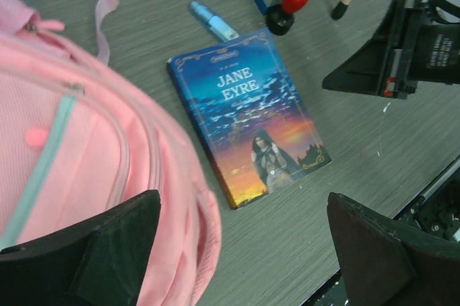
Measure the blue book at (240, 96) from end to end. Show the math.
Actual size ≈ 20.9 cm
Endpoints: (217, 45), (282, 187)
Size in the image = sqrt((282 - 217)^2 + (187 - 45)^2) = 156 px
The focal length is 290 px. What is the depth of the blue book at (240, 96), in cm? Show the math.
Distance from the camera = focal length * actual size / size in the image = 290 * 20.9 / 156 = 38.9 cm
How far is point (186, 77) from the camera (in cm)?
36.8
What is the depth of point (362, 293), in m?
0.106
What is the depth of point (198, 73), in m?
0.374
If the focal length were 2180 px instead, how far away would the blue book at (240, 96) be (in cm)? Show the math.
Distance from the camera = focal length * actual size / size in the image = 2180 * 20.9 / 156 = 292.1 cm
